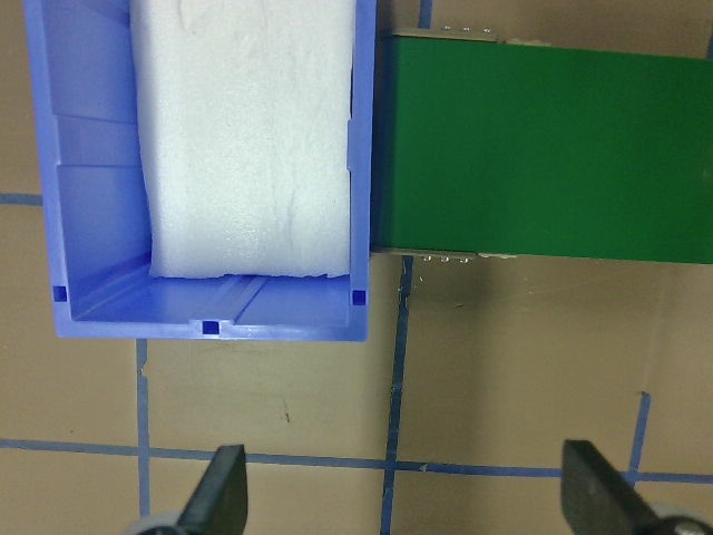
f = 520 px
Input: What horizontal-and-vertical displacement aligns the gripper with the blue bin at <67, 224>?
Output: left 19.8 cm, then up 6.7 cm
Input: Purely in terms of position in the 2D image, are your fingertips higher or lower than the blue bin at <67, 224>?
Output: lower
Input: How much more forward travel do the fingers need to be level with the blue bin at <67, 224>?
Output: around 17.3 cm
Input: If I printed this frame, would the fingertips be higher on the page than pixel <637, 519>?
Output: yes
